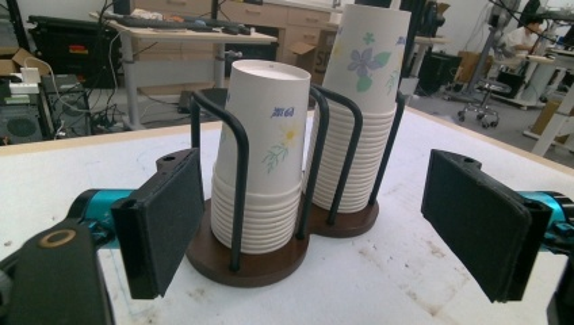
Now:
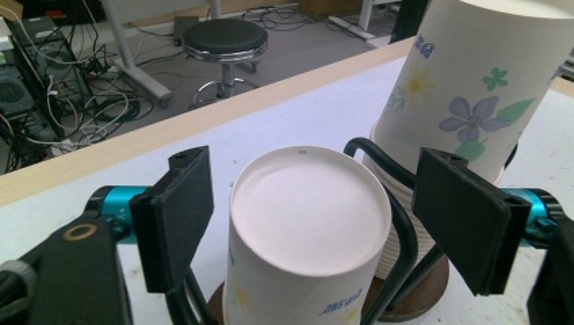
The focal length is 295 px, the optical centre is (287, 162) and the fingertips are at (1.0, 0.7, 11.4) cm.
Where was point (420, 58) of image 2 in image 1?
[338, 36]
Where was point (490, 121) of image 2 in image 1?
[371, 62]
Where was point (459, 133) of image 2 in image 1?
[357, 71]
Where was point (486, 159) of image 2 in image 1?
[374, 88]
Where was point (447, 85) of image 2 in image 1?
[348, 44]
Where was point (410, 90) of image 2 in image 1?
[334, 53]
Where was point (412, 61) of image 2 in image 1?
[335, 40]
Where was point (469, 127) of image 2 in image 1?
[361, 67]
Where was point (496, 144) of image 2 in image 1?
[378, 79]
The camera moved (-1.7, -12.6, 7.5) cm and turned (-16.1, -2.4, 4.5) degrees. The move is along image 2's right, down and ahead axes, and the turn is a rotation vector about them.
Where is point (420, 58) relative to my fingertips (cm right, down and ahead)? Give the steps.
Same point in image 1: (338, 36)
Lens distortion: small
Without the rotation = (338, 36) rotated by (16.1, 2.4, -4.5) degrees = (346, -86)
Shift in y = -86 - 58 = -144 px
Pixels from centre = -86 - 162 = -248 px
Depth = (focal length × move down - pixels from centre × move ahead) / shift = (295 × (-12.6) - (-248) × 7.5) / (-144) = (-3717 - (-1860)) / (-144) = -1857 / (-144) = 12.9 cm
Right of the camera = (x - centre x) × depth / focal length = (420 - 287) × 12.9 / 295 = 5.8 cm
Down from the camera = (y - centre y) × depth / focal length = (58 - 162) × 12.9 / 295 = -4.5 cm
Offset = (right, down, depth) - fingertips = (5.8, -4.5, 12.9) - (1.0, 0.7, 11.4) = (4.8, -5.2, 1.5) cm
Is that point where the fingertips would close? no
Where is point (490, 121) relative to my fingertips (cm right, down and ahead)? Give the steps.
Same point in image 1: (371, 62)
Lens distortion: small
Without the rotation = (371, 62) rotated by (16.1, 2.4, -4.5) degrees = (386, -54)
Shift in y = -54 - 121 = -175 px
Pixels from centre = -54 - 162 = -216 px
Depth = (focal length × move down - pixels from centre × move ahead) / shift = (295 × (-12.6) - (-216) × 7.5) / (-175) = (-3717 - (-1620)) / (-175) = -2097 / (-175) = 12.0 cm
Right of the camera = (x - centre x) × depth / focal length = (490 - 287) × 12.0 / 295 = 8.3 cm
Down from the camera = (y - centre y) × depth / focal length = (121 - 162) × 12.0 / 295 = -1.7 cm
Offset = (right, down, depth) - fingertips = (8.3, -1.7, 12.0) - (1.0, 0.7, 11.4) = (7.3, -2.4, 0.6) cm
Is that point where the fingertips would close? no
